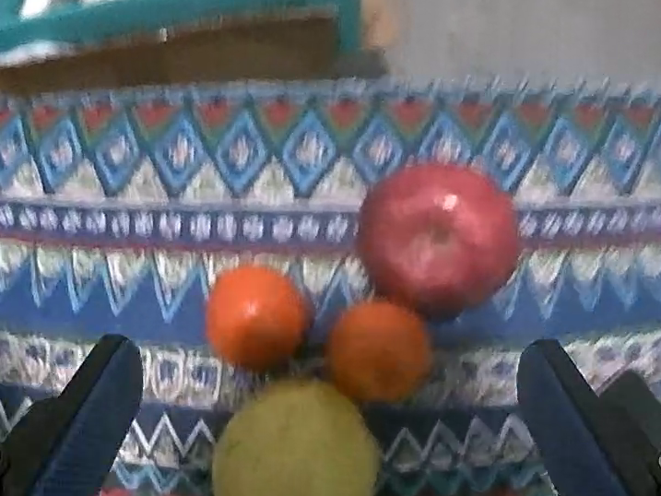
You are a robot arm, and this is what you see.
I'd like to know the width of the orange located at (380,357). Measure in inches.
1.7
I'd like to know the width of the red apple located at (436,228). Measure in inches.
2.7
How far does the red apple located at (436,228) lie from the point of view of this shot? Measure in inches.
9.1
